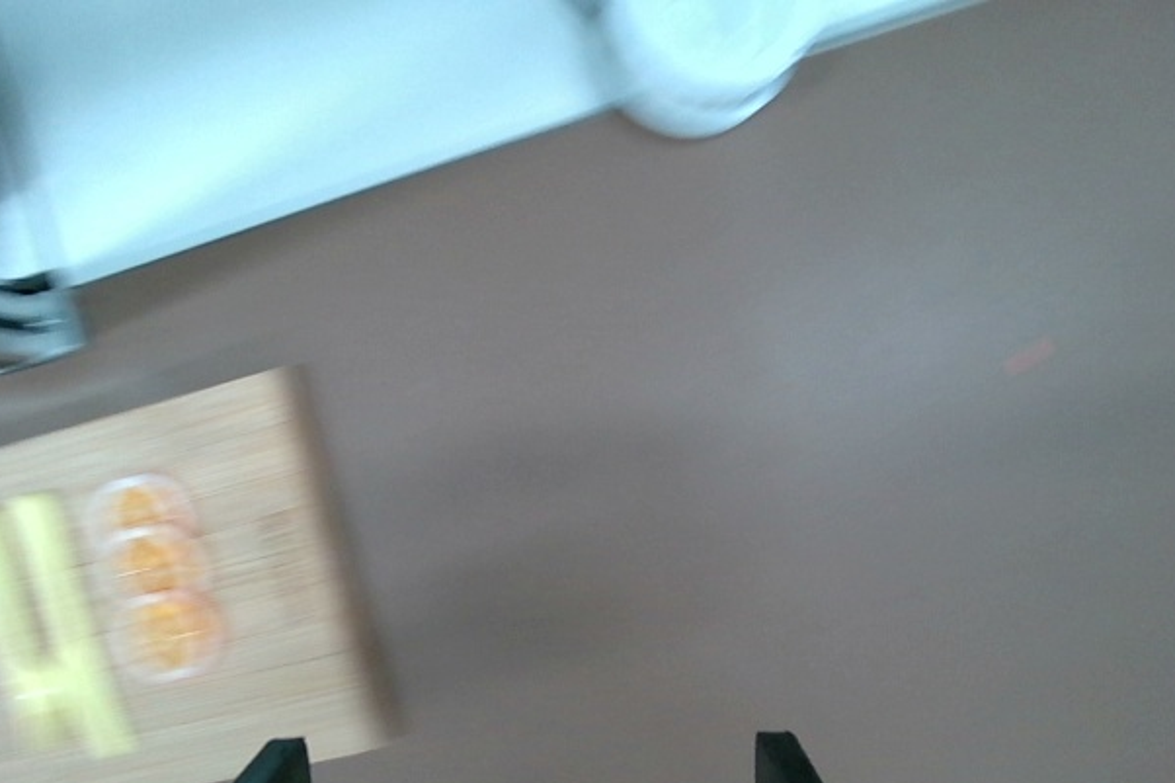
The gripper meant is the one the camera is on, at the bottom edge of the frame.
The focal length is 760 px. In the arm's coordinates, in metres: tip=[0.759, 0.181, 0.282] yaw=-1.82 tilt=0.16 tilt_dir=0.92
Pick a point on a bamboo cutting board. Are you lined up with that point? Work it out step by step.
Bamboo cutting board: at (268, 610)
Where the gripper would land: (634, 547)
Error right in the image ≈ -0.223 m
Error up in the image ≈ -0.037 m
Image right, in the arm's axes = (cos(yaw), sin(yaw)) = (cos(-1.82), sin(-1.82)) = (-0.247, -0.969)
Image up, in the arm's axes = (-sin(yaw), cos(yaw)) = (0.969, -0.247)
Move = error right * image right + error up * image up = -0.223 * (-0.247, -0.969) + (-0.037) * (0.969, -0.247) = (0.019, 0.225) m
Target = tip + move = (0.759, 0.181) + (0.019, 0.225) = (0.778, 0.406) m
Distance to move = sqrt(0.019^2 + 0.225^2) = 0.226 m
Lined up (within 0.02 m)? 0.226 >= 0.02, so no
